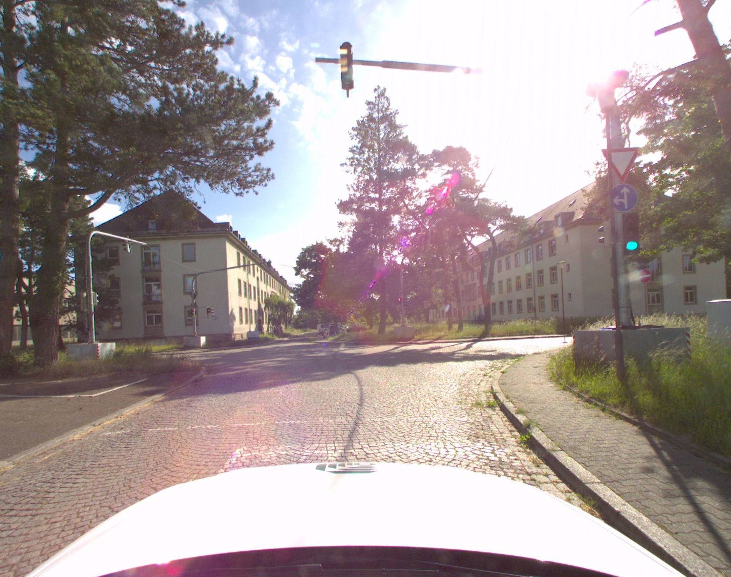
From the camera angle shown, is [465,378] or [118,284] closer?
[465,378]

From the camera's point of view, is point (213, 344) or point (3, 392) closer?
point (3, 392)

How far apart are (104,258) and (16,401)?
37963 mm

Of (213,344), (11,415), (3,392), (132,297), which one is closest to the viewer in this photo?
(11,415)

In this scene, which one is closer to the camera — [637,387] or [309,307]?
[637,387]

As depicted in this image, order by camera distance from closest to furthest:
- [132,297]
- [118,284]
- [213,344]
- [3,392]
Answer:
[3,392] → [213,344] → [132,297] → [118,284]

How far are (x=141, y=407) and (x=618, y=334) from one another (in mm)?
9328

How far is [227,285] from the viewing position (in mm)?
39778

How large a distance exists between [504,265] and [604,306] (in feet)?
67.3

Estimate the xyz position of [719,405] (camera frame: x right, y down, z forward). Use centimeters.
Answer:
(395, 131, 431)

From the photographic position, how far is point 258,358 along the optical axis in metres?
17.9

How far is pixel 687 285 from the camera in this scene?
44.8m

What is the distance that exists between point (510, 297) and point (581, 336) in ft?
181

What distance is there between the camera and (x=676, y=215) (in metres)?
19.1

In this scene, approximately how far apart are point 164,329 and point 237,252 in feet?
41.9

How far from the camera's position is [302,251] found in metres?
50.3

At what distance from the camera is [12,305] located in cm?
1222

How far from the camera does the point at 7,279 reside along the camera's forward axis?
12.0 m

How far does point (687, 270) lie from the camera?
4499cm

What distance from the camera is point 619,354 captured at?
6.55m

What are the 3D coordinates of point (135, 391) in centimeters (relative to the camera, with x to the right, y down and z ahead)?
(-591, 260, 881)

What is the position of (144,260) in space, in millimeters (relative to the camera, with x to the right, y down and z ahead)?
(-25459, -3189, 40903)

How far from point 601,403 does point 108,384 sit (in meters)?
11.8
